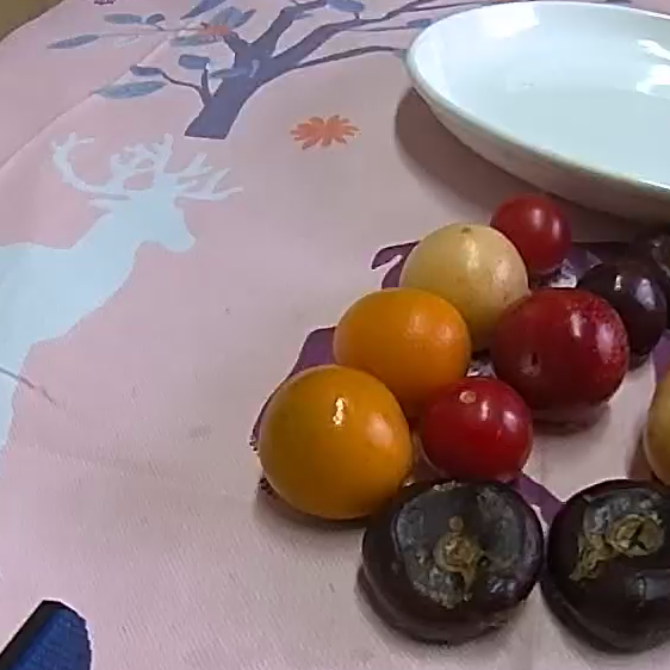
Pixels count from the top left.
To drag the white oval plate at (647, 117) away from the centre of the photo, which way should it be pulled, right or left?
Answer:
right
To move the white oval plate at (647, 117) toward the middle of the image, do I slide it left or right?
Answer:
left
